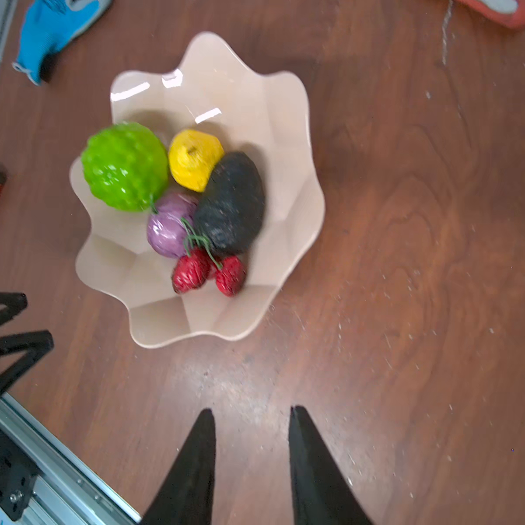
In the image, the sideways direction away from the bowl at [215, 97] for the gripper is right.
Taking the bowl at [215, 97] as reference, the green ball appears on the left side in the photo.
